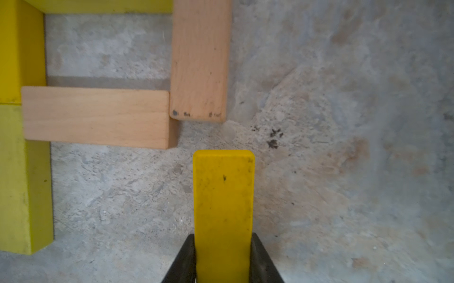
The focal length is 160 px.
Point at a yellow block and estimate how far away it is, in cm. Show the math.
Location: (234, 191)
Edges: (194, 216), (252, 216)
Span in the image = 252 - 194 = 58 px
True span ≈ 2.8 cm
Distance from the camera = focal length · true span / span in the image = 160 · 2.8 / 58 = 7.7 cm
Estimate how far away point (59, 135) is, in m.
0.094
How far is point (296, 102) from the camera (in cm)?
9.2
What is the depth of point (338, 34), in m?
0.086
